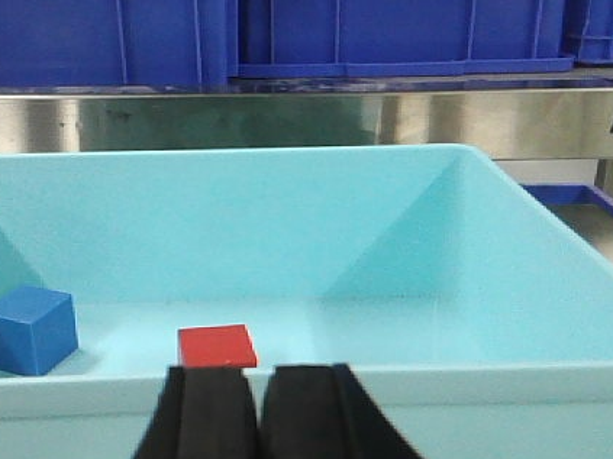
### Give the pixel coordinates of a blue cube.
26,329

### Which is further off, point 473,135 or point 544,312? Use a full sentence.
Comparing point 473,135 with point 544,312, the object at greater depth is point 473,135.

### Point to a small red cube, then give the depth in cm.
216,348, 34 centimetres

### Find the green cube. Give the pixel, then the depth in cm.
The camera can't see the green cube from here.

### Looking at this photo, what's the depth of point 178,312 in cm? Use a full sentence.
Point 178,312 is at a depth of 44 centimetres.

